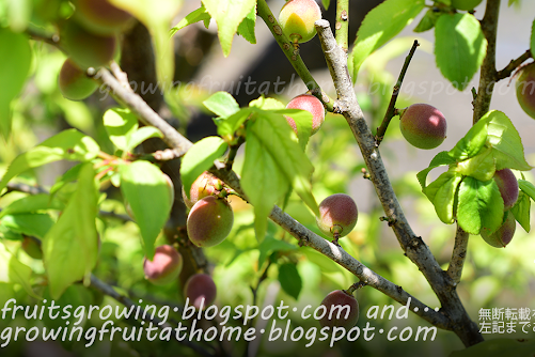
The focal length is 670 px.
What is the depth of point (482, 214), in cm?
29.1
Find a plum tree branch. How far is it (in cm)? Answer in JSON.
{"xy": [277, 211], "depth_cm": 28.2}
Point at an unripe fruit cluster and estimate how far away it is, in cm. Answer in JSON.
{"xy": [89, 34], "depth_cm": 21.2}
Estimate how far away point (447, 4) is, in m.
0.262
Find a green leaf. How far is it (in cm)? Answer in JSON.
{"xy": [73, 237], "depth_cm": 25.1}
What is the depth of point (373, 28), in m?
0.264
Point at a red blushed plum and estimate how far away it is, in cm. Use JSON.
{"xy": [96, 5], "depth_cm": 19.4}
